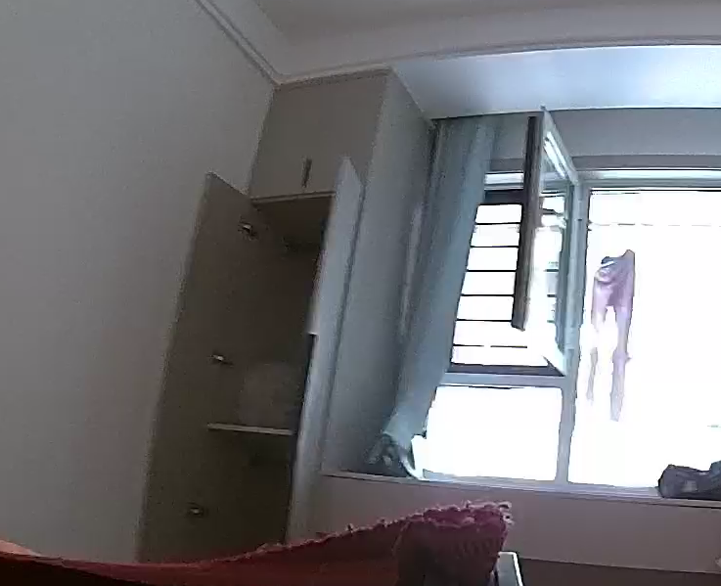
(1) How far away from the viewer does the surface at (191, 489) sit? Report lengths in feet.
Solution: 8
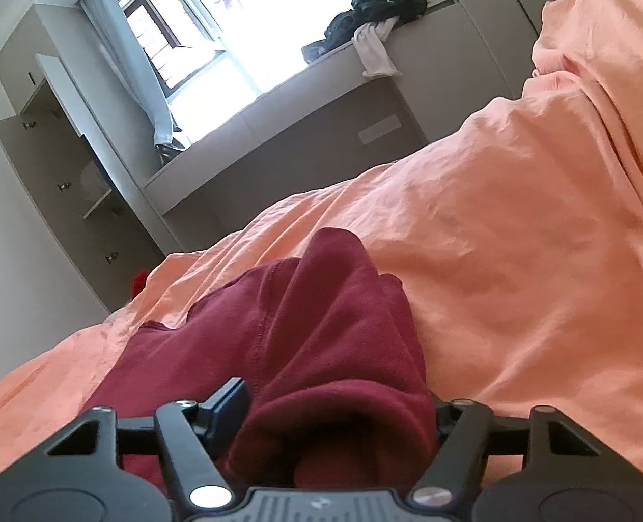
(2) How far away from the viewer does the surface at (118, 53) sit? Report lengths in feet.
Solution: 6
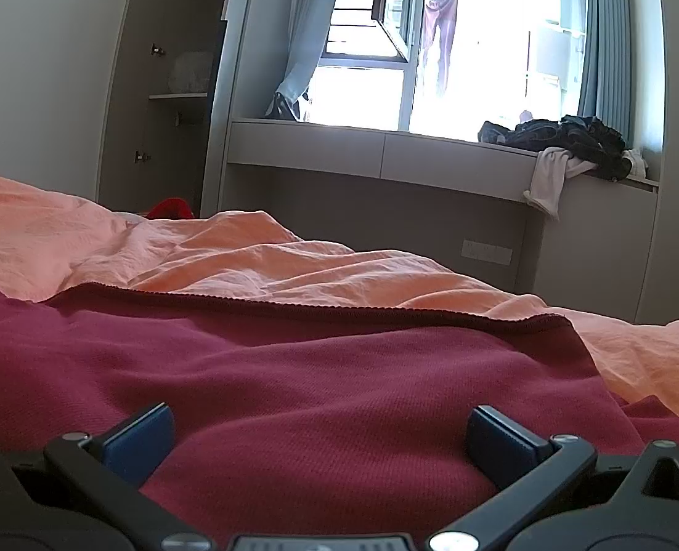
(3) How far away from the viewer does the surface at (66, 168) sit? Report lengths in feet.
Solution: 5
